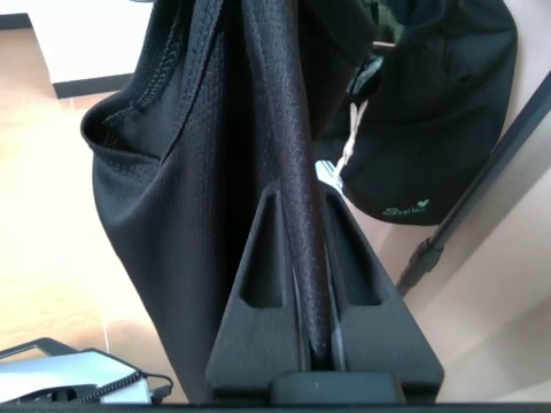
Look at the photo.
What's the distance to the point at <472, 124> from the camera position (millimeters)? 634 millimeters.
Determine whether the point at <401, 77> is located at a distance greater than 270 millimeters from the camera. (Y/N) Y.
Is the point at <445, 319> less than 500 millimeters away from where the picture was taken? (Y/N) N.
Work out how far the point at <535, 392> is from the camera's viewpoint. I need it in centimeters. 70.4 centimeters.
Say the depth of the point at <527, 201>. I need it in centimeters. 63.3 centimeters.
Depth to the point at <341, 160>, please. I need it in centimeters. 73.0 centimeters.
